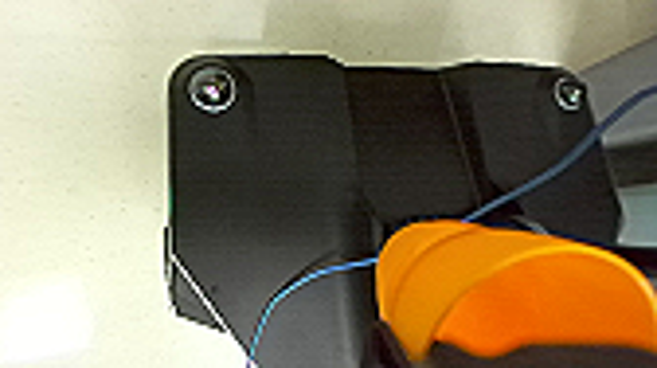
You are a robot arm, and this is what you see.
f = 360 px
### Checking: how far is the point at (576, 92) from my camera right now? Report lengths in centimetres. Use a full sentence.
Measured from the camera, the point at (576, 92) is 55.8 cm away.

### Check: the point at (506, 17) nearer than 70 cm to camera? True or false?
false

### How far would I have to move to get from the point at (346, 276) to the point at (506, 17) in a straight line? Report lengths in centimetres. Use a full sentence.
Going straight from the point at (346, 276) to the point at (506, 17) covers 86.8 cm.

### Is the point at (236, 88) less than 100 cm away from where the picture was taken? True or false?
true

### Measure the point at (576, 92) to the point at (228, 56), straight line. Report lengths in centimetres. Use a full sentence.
The distance separating the point at (576, 92) and the point at (228, 56) is roughly 52.9 cm.

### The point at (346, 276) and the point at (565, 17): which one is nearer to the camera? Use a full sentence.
Of the point at (565, 17) and the point at (346, 276), the one nearer the lens is the point at (346, 276).

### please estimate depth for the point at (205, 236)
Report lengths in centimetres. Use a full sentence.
The distance from the camera to the point at (205, 236) is 39.7 cm.

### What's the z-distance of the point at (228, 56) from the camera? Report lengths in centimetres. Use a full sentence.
Measured from the camera, the point at (228, 56) is 45.2 cm away.

